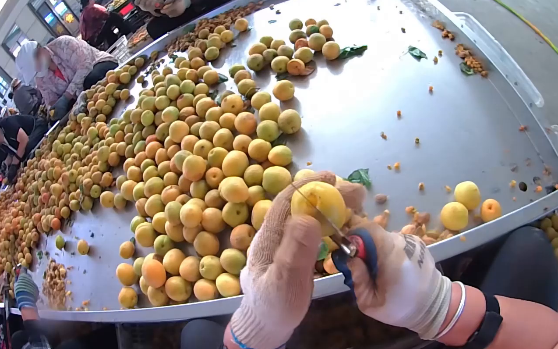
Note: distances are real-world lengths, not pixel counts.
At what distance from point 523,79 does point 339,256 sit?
2.694 feet

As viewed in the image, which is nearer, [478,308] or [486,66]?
[478,308]

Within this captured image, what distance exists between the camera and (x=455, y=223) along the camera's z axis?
0.32 m

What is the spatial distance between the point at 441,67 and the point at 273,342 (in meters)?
0.61

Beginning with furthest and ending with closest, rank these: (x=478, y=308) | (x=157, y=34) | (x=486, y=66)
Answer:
(x=157, y=34)
(x=486, y=66)
(x=478, y=308)

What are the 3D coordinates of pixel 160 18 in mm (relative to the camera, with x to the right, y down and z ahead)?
(-554, -697, 974)

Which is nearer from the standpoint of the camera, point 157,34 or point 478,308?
point 478,308

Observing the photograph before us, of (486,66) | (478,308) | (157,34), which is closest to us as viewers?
(478,308)

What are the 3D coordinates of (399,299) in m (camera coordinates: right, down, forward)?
(0.098, 0.104, 0.189)

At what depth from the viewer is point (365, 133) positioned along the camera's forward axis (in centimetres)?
47.7

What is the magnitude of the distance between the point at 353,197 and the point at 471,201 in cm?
23.7

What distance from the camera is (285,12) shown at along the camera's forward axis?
773mm

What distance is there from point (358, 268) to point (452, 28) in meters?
0.64

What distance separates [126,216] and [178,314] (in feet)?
1.16

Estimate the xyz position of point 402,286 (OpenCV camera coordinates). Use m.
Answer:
(0.099, 0.092, 0.189)

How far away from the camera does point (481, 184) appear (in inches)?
13.80

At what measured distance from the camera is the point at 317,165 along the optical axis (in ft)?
1.57

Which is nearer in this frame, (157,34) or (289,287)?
(289,287)

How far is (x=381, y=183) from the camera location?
419 millimetres

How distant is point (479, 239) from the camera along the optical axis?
0.897 ft

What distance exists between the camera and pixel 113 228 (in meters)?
0.60

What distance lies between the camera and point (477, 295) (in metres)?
0.19

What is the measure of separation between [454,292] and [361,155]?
29.8 centimetres
